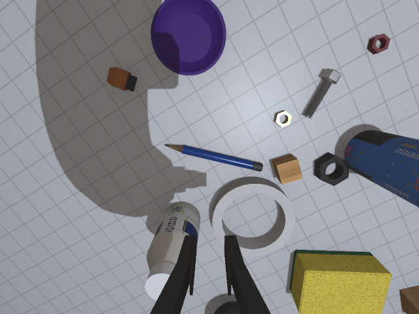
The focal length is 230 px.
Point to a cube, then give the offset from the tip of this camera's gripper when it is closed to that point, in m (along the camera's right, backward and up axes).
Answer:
[287, 168], offset (0.086, -0.099, 0.045)

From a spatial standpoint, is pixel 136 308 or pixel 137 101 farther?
pixel 136 308

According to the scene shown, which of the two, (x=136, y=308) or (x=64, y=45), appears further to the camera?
(x=136, y=308)

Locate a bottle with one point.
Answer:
[169,244]

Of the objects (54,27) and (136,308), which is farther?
(136,308)

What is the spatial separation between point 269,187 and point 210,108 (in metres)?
0.113

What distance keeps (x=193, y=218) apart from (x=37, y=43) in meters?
0.263

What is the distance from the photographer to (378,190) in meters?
0.281

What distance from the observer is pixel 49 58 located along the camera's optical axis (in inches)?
9.95

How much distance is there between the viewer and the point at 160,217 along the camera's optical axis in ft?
0.987

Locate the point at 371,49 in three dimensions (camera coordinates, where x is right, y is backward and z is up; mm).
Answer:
(169, -235, 112)

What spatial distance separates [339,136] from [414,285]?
24.9 centimetres

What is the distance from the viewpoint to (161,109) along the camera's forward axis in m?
0.263

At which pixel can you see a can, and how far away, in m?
(387, 162), 0.200 m

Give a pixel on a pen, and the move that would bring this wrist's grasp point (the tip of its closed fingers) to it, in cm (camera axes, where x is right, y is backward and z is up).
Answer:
[217,157], offset (0.9, -11.3, 5.8)

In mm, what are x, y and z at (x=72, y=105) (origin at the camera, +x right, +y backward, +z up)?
(-162, -265, 61)

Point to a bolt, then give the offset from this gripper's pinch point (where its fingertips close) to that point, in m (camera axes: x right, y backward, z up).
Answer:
(325,85), offset (0.123, -0.087, 0.134)

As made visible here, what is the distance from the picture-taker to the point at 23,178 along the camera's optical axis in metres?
0.292

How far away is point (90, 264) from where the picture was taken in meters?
0.324

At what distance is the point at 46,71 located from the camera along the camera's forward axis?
0.256 m

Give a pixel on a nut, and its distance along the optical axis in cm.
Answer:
(287,121), 25.7 cm

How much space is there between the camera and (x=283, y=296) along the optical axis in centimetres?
32.8

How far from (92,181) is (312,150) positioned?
0.909 feet
